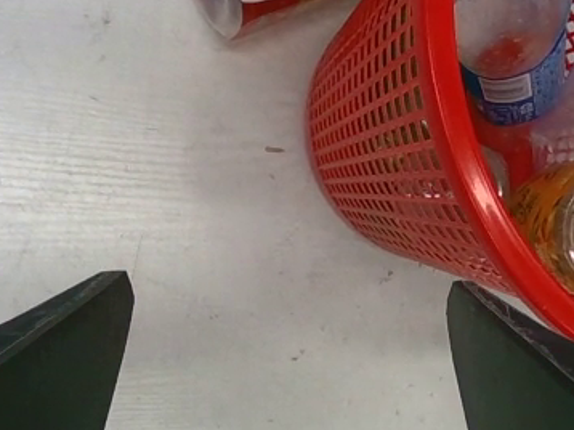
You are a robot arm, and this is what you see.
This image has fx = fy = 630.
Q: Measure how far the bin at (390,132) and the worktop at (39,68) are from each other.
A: Straight-line distance, the bin at (390,132) to the worktop at (39,68): 211 mm.
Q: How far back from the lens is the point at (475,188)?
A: The point at (475,188) sits 187 mm from the camera.
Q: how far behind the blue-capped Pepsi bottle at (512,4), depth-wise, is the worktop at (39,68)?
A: From the camera, the worktop at (39,68) is more distant than the blue-capped Pepsi bottle at (512,4) by 99 mm.
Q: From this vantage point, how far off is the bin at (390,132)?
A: The bin at (390,132) lies at roughly 255 mm from the camera.
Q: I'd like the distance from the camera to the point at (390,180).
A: The distance from the camera to the point at (390,180) comes out to 277 mm.
